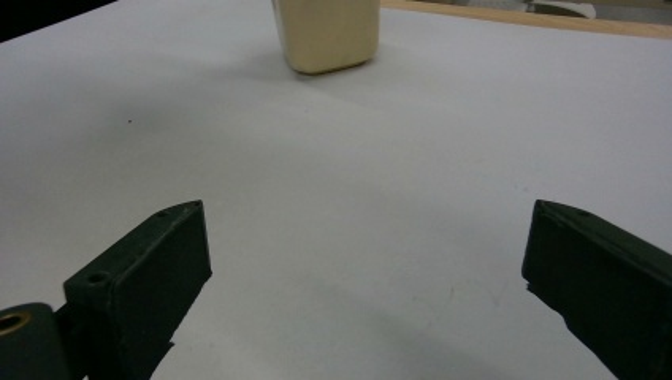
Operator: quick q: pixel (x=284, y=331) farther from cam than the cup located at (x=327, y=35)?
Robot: nope
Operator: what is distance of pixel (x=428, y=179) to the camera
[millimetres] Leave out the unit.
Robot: 201
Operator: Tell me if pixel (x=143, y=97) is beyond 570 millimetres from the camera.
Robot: nope
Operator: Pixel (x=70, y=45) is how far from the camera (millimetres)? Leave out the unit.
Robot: 414
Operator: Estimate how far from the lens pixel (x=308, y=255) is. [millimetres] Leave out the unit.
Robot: 172
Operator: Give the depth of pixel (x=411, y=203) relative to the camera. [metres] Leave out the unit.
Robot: 0.190
